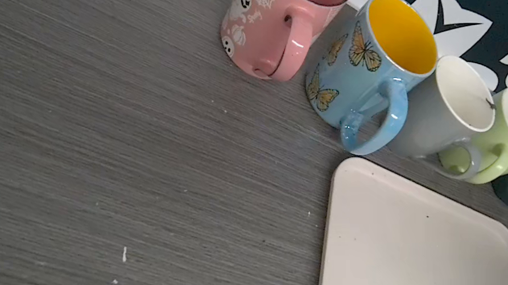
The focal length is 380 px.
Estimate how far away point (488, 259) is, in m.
0.447
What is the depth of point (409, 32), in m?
0.376
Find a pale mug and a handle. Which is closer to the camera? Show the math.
Pale mug: at (449, 116), depth ≈ 36.1 cm
Handle: at (392, 88), depth ≈ 32.8 cm
Depths: 32.8 < 36.1
Closer to the camera: handle
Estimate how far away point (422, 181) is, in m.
0.451
